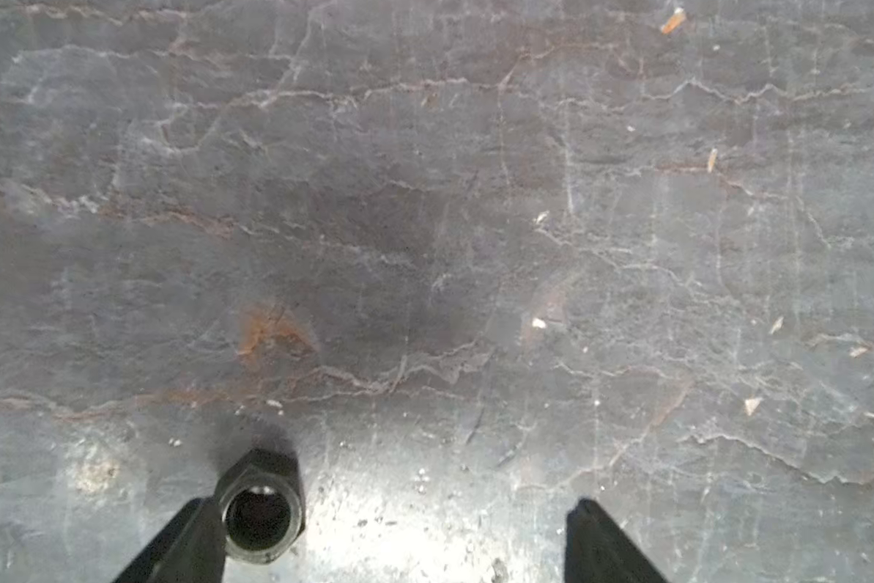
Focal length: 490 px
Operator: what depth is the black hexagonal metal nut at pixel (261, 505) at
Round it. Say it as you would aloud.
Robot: five inches
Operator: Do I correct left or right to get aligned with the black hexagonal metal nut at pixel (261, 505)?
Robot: left
